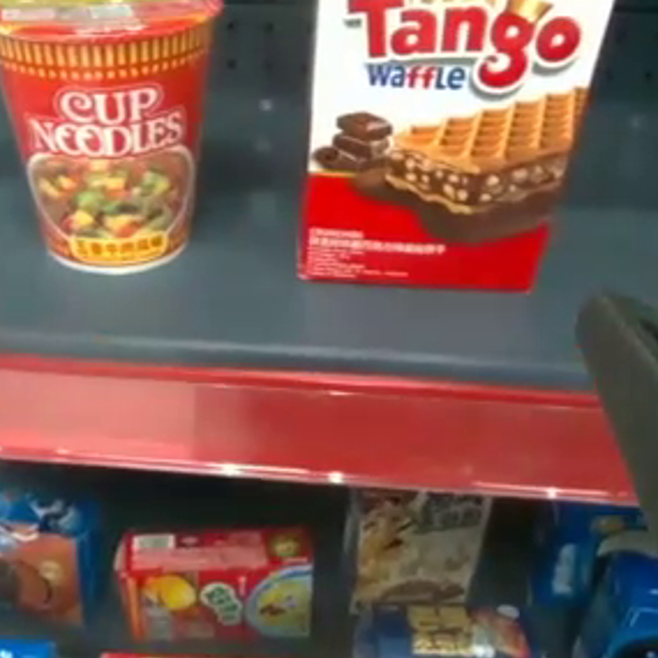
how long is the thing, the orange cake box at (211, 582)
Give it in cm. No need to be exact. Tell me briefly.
Approximately 15 centimeters.
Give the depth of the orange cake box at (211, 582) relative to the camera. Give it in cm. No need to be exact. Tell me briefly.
60 centimeters.
